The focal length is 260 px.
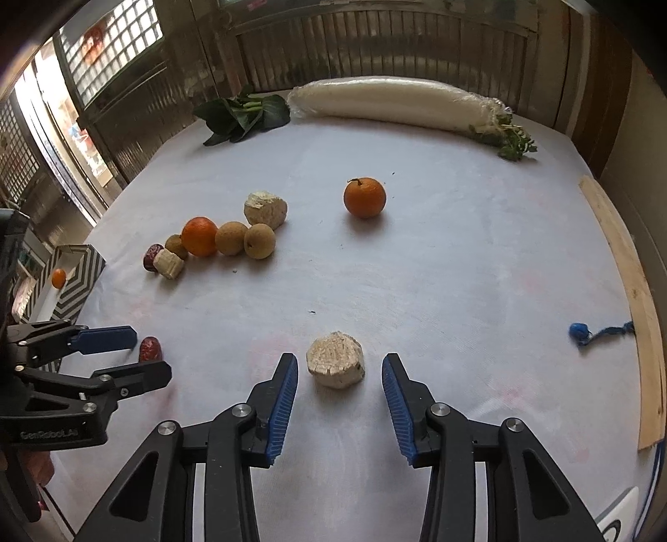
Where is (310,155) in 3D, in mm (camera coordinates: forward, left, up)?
(260, 28, 159)

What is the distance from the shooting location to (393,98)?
250mm

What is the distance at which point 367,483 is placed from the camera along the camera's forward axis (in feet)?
0.344

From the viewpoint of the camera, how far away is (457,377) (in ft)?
0.414

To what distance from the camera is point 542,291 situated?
14.2cm

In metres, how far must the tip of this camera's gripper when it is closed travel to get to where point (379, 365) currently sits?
0.025

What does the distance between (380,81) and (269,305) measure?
0.310m

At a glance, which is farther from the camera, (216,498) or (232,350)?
(232,350)

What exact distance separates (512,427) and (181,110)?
2.945ft

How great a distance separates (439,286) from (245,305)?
129 millimetres

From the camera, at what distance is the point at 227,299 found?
17.3cm

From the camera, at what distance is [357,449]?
115mm

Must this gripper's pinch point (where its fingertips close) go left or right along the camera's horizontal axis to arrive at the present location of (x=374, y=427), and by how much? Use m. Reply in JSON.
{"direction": "right", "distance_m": 0.020}

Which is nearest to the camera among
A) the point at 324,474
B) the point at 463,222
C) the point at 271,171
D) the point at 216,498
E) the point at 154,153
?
the point at 216,498

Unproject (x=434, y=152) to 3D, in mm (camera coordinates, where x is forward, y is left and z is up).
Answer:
(240, -111, 160)

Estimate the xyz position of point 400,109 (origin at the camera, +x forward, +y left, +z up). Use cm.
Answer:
(25.9, -8.4, 24.0)

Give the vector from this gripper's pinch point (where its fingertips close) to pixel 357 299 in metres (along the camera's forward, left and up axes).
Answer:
(0.031, -0.013, 0.034)

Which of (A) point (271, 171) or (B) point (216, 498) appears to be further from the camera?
(A) point (271, 171)

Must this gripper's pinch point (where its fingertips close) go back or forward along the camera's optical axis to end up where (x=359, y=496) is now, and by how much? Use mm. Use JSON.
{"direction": "back", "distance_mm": 28}

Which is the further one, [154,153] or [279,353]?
[154,153]

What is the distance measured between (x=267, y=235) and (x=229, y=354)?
0.085 meters

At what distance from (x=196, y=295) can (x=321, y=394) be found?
123 millimetres

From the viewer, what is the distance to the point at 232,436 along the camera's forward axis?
0.064 m

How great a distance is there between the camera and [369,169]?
0.756 feet

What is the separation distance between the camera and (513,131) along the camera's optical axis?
0.206m

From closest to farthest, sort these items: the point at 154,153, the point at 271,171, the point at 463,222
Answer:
the point at 463,222, the point at 271,171, the point at 154,153

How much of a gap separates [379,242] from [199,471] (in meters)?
0.196
